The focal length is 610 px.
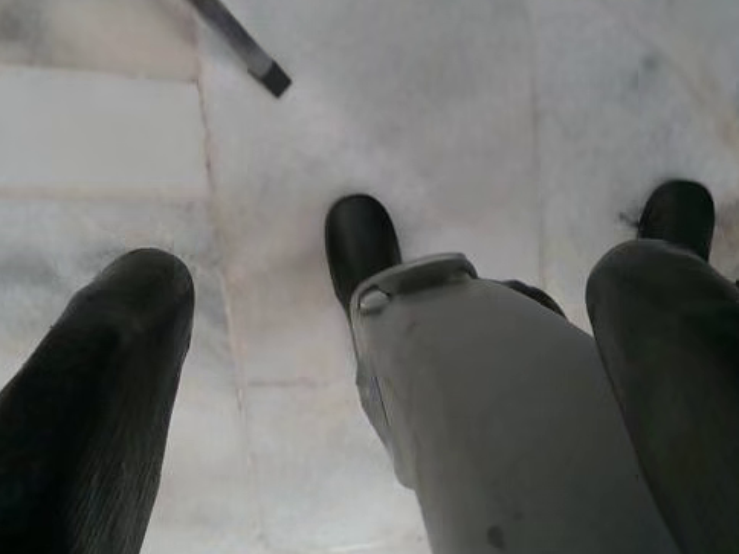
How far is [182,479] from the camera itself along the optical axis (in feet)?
1.962

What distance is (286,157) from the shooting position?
0.563 metres

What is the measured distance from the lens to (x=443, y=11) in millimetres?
555

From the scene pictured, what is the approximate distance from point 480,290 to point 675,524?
13.8 cm

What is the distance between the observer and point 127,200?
0.552 meters

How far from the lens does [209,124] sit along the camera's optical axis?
21.68 inches

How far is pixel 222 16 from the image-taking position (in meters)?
0.523

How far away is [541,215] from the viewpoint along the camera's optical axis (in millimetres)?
592

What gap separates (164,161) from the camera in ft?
1.805

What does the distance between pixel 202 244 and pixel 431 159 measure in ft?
0.748

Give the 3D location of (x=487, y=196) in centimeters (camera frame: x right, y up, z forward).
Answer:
(11.3, 7.7, 58.5)

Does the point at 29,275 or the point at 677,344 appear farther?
the point at 29,275

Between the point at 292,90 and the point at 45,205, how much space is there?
250mm

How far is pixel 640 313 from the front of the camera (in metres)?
0.084

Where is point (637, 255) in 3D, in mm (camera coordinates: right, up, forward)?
(41, 3, 94)

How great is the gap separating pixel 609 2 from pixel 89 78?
48.1 cm

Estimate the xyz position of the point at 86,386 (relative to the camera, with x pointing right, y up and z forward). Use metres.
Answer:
(-0.030, -0.012, 0.064)

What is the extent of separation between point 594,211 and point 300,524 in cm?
42.2

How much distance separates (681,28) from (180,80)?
46.7 centimetres

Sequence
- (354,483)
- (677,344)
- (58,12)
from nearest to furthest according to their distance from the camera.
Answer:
1. (677,344)
2. (58,12)
3. (354,483)

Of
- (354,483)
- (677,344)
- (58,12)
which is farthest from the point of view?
(354,483)

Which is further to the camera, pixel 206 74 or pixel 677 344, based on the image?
pixel 206 74

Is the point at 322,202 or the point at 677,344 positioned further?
the point at 322,202
